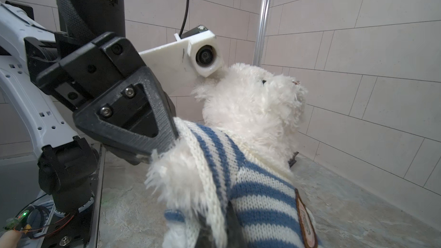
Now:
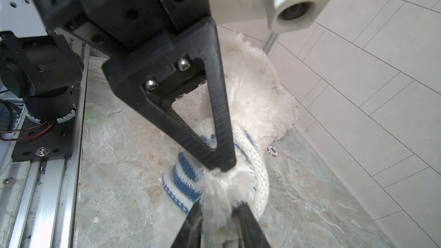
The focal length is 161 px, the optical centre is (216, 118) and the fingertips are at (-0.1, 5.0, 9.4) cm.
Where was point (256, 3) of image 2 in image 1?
[185, 66]
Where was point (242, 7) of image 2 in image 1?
[178, 72]
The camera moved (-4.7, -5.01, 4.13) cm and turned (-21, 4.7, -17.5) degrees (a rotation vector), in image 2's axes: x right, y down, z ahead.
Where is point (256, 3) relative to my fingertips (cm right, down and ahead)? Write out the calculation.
Same point in image 1: (185, 66)
Lens distortion: small
Without the rotation = (185, 66) rotated by (21, -4.7, 17.5) degrees = (194, -25)
Disparity in x = 194 - 256 = -62 px
Pixels from centre = 194 - 216 = -22 px
Depth = (focal length * move right - pixels from centre * move ahead) / disparity = (161 * (-4.7) - (-22) * 4.13) / (-62) = (-756.7 - (-90.86)) / (-62) = -665.84 / (-62) = 10.7 cm
Right of the camera: about 2.7 cm
Down from the camera: about -7.2 cm
From the fingertips = (right, down, depth) - fingertips = (2.7, -7.2, 10.7) - (-0.1, 5.0, 9.4) = (2.8, -12.2, 1.3) cm
Between the fingers? no
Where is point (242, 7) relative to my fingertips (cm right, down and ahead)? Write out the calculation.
Same point in image 1: (178, 72)
Lens distortion: small
Without the rotation = (178, 72) rotated by (21, -4.7, 17.5) degrees = (184, -19)
Disparity in x = 184 - 242 = -58 px
Pixels from centre = 184 - 216 = -32 px
Depth = (focal length * move right - pixels from centre * move ahead) / disparity = (161 * (-4.7) - (-32) * 4.13) / (-58) = (-756.7 - (-132.16)) / (-58) = -624.54 / (-58) = 10.8 cm
Right of the camera: about 1.7 cm
Down from the camera: about -7.0 cm
From the fingertips = (right, down, depth) - fingertips = (1.7, -7.0, 10.8) - (-0.1, 5.0, 9.4) = (1.8, -12.0, 1.4) cm
Between the fingers? no
